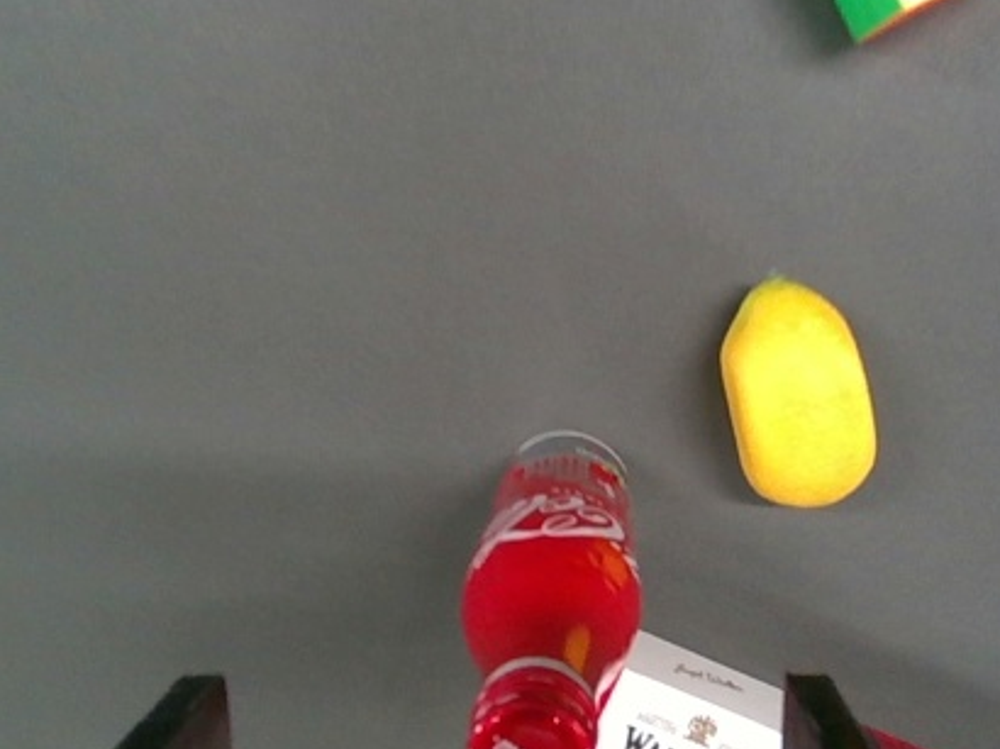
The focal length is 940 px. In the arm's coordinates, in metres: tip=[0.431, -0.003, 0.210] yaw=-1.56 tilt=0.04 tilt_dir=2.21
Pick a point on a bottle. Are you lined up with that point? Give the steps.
Bottle: pixel (552, 589)
Spot straight below the gripper: (552, 419)
Error right in the image ≈ 0.005 m
Error up in the image ≈ -0.018 m
Image right, in the arm's axes = (cos(yaw), sin(yaw)) = (cos(-1.56), sin(-1.56)) = (0.011, -1.000)
Image up, in the arm's axes = (-sin(yaw), cos(yaw)) = (1.000, 0.011)
Move = error right * image right + error up * image up = 0.005 * (0.011, -1.000) + (-0.018) * (1.000, 0.011) = (-0.018, -0.005) m
New position = tip + move = (0.431, -0.003) + (-0.018, -0.005) = (0.413, -0.008) m
Distance to move = sqrt((-0.018)^2 + (-0.005)^2) = 0.019 m
Lined up (within 0.02 m)? 0.019 < 0.02, so yes
